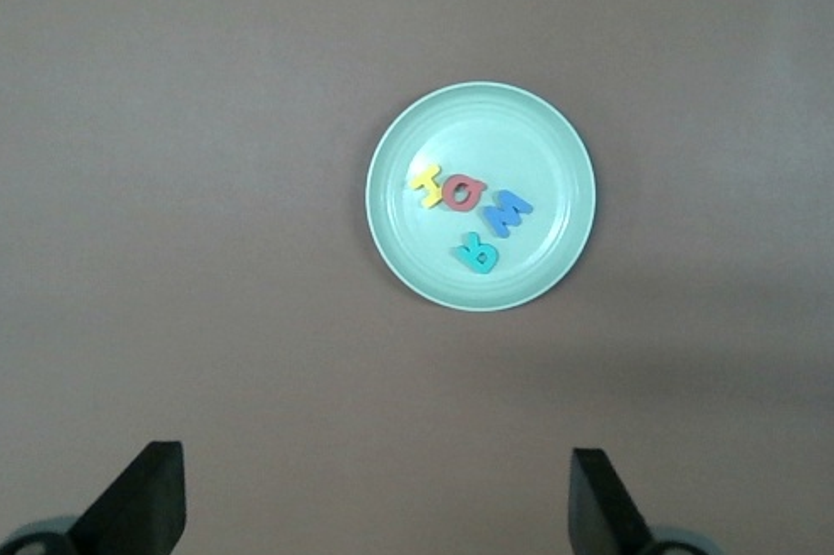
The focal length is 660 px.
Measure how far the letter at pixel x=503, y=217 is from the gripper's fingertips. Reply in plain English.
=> I'd put it at 437 mm.
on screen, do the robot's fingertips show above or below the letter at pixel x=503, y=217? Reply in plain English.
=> In the picture, the robot's fingertips are below the letter at pixel x=503, y=217.
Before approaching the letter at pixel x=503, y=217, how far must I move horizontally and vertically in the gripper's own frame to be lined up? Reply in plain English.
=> It's 84 mm right and 38 mm up.
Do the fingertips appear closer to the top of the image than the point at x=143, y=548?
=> Yes.
